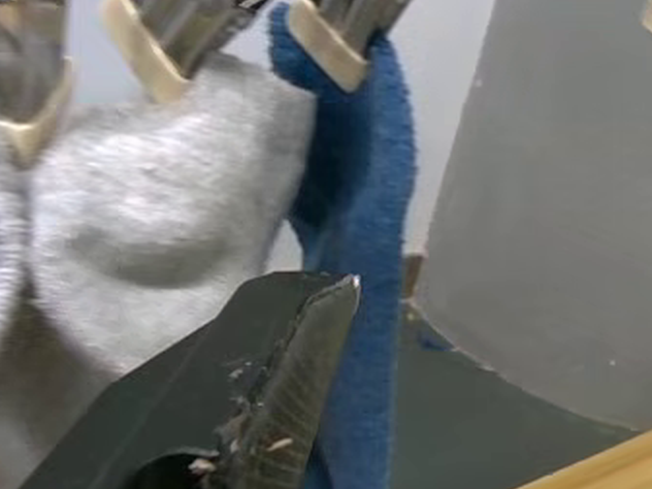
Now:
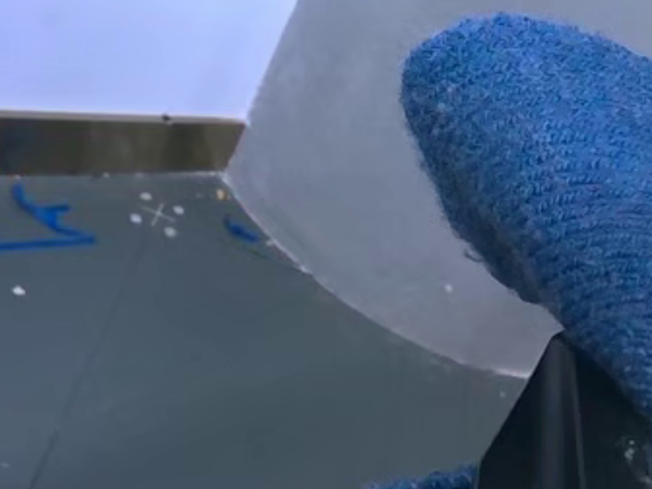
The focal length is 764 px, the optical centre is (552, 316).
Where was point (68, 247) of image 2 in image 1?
hidden
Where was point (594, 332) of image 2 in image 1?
moved
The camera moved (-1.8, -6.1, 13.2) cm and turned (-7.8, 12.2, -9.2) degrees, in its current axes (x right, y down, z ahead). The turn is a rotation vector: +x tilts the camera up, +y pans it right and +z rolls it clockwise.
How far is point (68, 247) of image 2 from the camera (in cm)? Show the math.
Match in image 1: hidden, so can't triangulate
Estimated depth ≈ 100.7 cm
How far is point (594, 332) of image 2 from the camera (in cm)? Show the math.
Match in image 1: it moved, so can't triangulate
Estimated depth ≈ 7.4 cm
